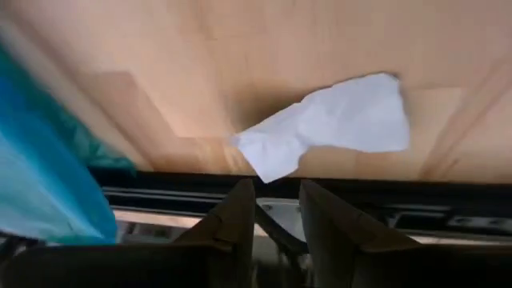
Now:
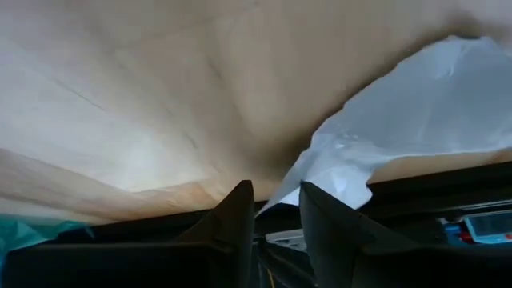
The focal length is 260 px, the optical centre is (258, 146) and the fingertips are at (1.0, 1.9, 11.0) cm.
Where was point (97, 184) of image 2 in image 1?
[161, 122]
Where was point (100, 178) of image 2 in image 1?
[167, 117]
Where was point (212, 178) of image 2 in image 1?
[229, 139]
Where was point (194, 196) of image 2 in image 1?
[214, 154]
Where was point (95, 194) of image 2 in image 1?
[155, 133]
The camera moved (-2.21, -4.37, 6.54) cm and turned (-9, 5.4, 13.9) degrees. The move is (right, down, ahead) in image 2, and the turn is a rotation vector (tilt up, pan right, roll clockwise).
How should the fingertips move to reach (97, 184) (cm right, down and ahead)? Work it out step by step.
Same point in image 1: (161, 122)
Lens distortion: small
Without the rotation = (161, 122) rotated by (9, -5.4, -13.9) degrees = (122, 107)
Shift in y = 107 - 184 = -77 px
Pixels from centre = 107 - 146 = -39 px
Depth = (focal length * move down - pixels from centre * move ahead) / shift = (260 * (-4.37) - (-39) * 6.54) / (-77) = (-1136.2 - (-255.06)) / (-77) = -881.14 / (-77) = 11.4 cm
Right of the camera = (x - centre x) * depth / focal length = (97 - 258) * 11.4 / 260 = -7.1 cm
Down from the camera = (y - centre y) * depth / focal length = (184 - 146) * 11.4 / 260 = 1.7 cm
From the fingertips = (right, down, depth) - fingertips = (-7.1, 1.7, 11.4) - (1.0, 1.9, 11.0) = (-8.1, -0.2, 0.4) cm
Would the fingertips close on that exact spot? no
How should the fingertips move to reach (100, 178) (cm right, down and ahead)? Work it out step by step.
Same point in image 1: (167, 117)
Lens distortion: small
Without the rotation = (167, 117) rotated by (9, -5.4, -13.9) degrees = (126, 101)
Shift in y = 101 - 178 = -77 px
Pixels from centre = 101 - 146 = -45 px
Depth = (focal length * move down - pixels from centre * move ahead) / shift = (260 * (-4.37) - (-45) * 6.54) / (-77) = (-1136.2 - (-294.3)) / (-77) = -841.9 / (-77) = 10.9 cm
Right of the camera = (x - centre x) * depth / focal length = (100 - 258) * 10.9 / 260 = -6.6 cm
Down from the camera = (y - centre y) * depth / focal length = (178 - 146) * 10.9 / 260 = 1.3 cm
From the fingertips = (right, down, depth) - fingertips = (-6.6, 1.3, 10.9) - (1.0, 1.9, 11.0) = (-7.6, -0.6, -0.1) cm
Would the fingertips close on that exact spot? no
